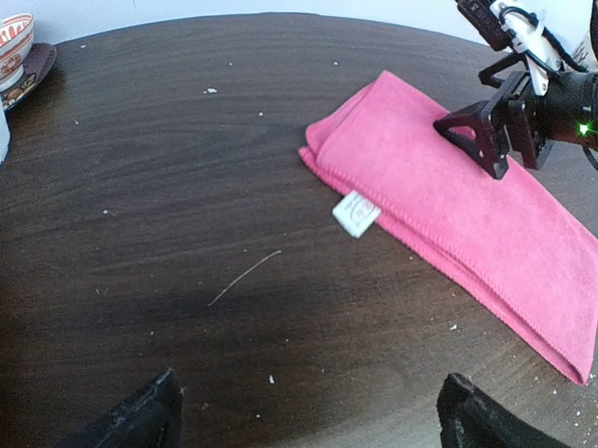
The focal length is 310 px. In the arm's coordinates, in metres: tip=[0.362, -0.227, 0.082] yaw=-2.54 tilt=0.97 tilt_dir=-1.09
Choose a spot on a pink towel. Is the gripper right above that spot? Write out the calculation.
Pink towel: at (501, 237)
Where the gripper would land: (286, 397)
Gap right in the image: about 0.166 m
Gap up in the image: about 0.108 m
Image right, in the arm's axes = (cos(yaw), sin(yaw)) = (cos(-2.54), sin(-2.54)) = (-0.824, -0.566)
Image up, in the arm's axes = (-sin(yaw), cos(yaw)) = (0.566, -0.824)
Move = gap right * image right + gap up * image up = 0.166 * (-0.824, -0.566) + 0.108 * (0.566, -0.824) = (-0.076, -0.183) m
New position = tip + move = (0.362, -0.227) + (-0.076, -0.183) = (0.286, -0.410) m
Distance to move = sqrt((-0.076)^2 + (-0.183)^2) = 0.198 m
Lined up (within 0.02 m)? 0.198 >= 0.02, so no
